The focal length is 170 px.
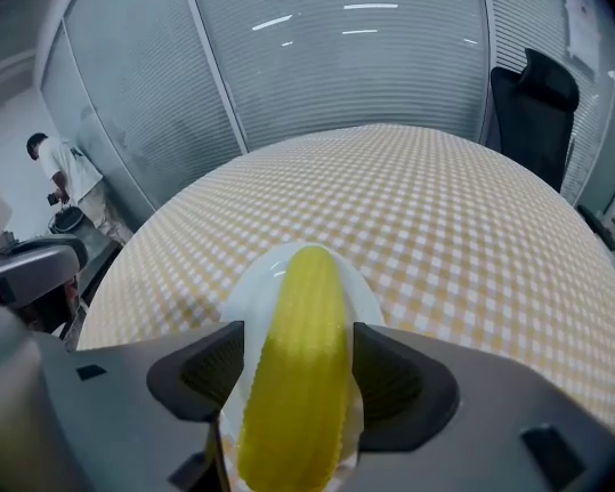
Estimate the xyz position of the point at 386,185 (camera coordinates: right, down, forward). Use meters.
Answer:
(0.119, -0.090, 0.242)

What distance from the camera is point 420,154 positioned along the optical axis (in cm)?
30.3

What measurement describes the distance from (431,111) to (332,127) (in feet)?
1.30

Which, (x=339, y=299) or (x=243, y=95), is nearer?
(x=339, y=299)

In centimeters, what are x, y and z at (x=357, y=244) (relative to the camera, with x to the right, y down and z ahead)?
(5.2, -0.1, 17.7)

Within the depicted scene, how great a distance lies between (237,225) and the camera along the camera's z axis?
23.9 cm

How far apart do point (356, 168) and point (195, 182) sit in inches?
17.82

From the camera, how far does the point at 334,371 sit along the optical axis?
7.6 cm

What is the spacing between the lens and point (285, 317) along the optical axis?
93 millimetres

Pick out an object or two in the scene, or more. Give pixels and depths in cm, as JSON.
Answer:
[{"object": "plate", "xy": [248, 304], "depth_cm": 13.8}, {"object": "corn cob", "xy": [298, 395], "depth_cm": 6.6}]

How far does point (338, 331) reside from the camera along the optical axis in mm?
88

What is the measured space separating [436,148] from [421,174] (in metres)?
0.16

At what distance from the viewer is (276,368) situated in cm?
7.4

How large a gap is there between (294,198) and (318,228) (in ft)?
0.28

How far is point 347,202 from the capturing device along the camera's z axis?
0.750 ft

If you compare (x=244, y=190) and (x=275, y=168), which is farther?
(x=275, y=168)

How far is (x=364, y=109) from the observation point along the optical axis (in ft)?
1.75

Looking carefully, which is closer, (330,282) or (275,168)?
(330,282)
